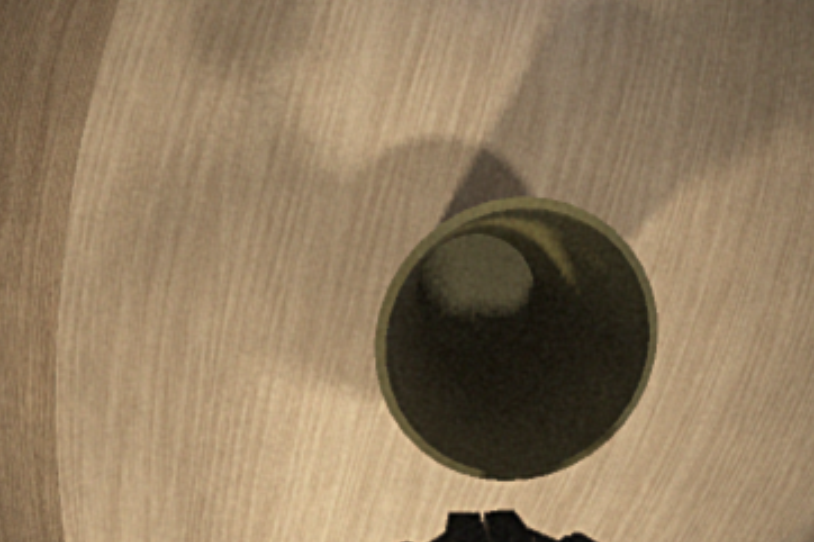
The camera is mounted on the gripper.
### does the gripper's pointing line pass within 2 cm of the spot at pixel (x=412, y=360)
no

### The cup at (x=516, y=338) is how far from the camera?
about 22.6 cm

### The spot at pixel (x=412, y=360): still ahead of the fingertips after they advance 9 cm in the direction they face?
no

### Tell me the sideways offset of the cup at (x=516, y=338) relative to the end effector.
3.2 cm right

